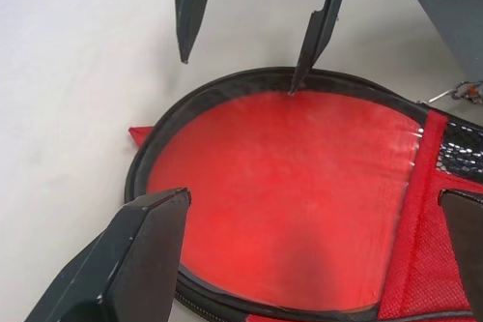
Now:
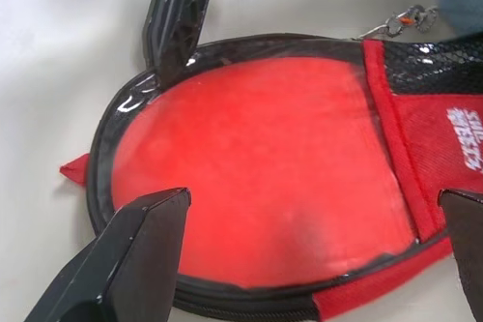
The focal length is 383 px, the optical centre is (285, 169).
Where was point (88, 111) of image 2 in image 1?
hidden
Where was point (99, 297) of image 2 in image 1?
on the gripper
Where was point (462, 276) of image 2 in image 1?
on the gripper
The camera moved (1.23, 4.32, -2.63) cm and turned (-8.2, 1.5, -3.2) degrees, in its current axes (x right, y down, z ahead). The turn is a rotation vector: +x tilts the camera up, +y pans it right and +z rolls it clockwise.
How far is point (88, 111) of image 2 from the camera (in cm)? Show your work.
Match in image 1: hidden, so can't triangulate
Estimated depth ≈ 22.4 cm
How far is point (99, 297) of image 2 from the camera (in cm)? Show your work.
Match in image 1: it moves with the camera, so can't triangulate
Estimated depth ≈ 5.7 cm
